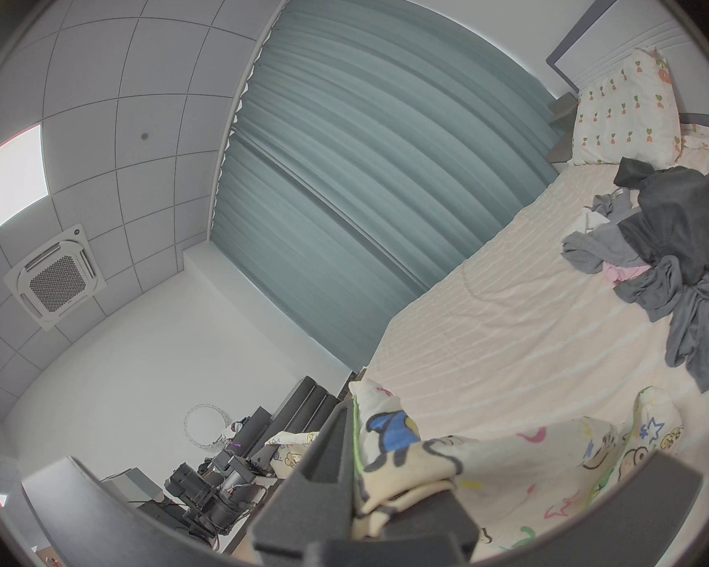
**What's the camera's distance to point (474, 157)? Roughly is fine.**
1.1 m

**Straight-line distance, point (202, 417) to point (437, 212)? Roughly is fine.**
3.1 m

**How far off is point (170, 279) from whoever took this picture? Roughly is fine.**
2.5 m

